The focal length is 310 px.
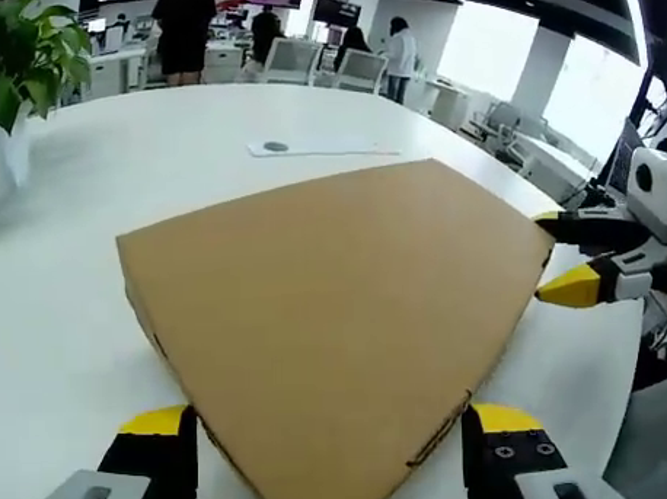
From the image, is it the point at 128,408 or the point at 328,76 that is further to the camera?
the point at 328,76

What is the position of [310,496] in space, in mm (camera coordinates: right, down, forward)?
(-6, 67, 64)

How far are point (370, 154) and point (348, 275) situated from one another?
442mm

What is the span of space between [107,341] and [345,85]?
3164mm

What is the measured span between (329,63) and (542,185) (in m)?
2.58

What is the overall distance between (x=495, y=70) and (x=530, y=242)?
18.209 ft

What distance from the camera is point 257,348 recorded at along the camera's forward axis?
98mm

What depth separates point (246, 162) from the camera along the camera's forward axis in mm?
415

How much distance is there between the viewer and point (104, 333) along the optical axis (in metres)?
0.17

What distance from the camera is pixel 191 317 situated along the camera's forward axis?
101 mm

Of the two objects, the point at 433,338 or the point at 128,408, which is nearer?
the point at 433,338

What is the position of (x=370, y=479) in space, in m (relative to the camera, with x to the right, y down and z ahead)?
(0.011, 0.066, 0.070)

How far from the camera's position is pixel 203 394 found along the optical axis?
0.08 meters

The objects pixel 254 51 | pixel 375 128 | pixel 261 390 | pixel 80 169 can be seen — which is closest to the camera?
pixel 261 390

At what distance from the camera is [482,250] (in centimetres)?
17.4

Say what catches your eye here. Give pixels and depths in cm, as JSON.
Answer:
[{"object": "shoe box", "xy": [329, 342], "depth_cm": 10.6}]

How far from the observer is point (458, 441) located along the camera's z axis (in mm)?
169

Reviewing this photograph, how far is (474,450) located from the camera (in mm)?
75
